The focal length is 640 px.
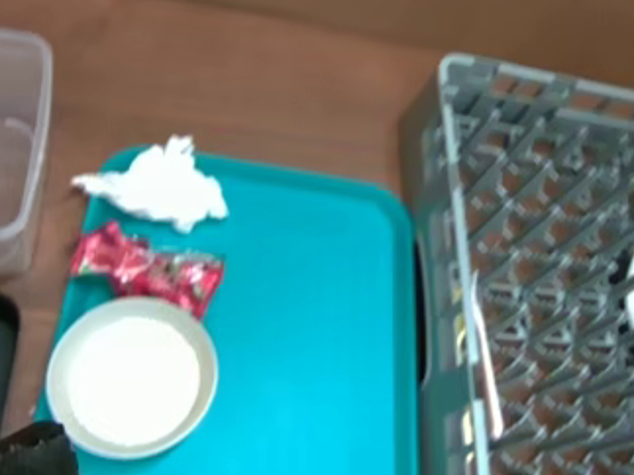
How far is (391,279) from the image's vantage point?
0.625 metres

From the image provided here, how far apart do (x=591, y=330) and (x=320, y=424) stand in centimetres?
29.7

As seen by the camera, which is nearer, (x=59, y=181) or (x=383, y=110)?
(x=59, y=181)

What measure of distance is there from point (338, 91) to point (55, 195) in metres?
0.315

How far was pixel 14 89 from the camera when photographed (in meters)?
0.579

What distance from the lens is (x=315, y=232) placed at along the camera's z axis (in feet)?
2.067

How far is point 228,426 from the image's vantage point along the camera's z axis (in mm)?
533

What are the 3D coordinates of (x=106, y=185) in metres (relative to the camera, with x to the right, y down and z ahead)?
(-0.179, -0.045, 0.568)

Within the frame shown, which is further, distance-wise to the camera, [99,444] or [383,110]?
[383,110]

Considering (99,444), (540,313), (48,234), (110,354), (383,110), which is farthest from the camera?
(383,110)

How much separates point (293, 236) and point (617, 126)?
16.36 inches

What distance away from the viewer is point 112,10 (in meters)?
0.699

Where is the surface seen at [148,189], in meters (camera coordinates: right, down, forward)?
(-0.145, -0.042, 0.572)

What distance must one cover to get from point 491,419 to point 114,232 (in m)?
0.358

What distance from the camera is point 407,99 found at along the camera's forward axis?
2.439 ft

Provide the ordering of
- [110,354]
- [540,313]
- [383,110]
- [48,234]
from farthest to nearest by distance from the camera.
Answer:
[383,110], [540,313], [48,234], [110,354]

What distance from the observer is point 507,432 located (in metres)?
0.569

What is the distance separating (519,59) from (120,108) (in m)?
0.493

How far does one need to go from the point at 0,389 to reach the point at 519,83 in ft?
1.848

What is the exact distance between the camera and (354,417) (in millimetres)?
558

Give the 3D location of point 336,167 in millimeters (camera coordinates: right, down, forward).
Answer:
(22, -74, 675)

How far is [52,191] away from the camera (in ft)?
1.942

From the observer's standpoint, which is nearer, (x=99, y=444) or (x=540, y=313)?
(x=99, y=444)
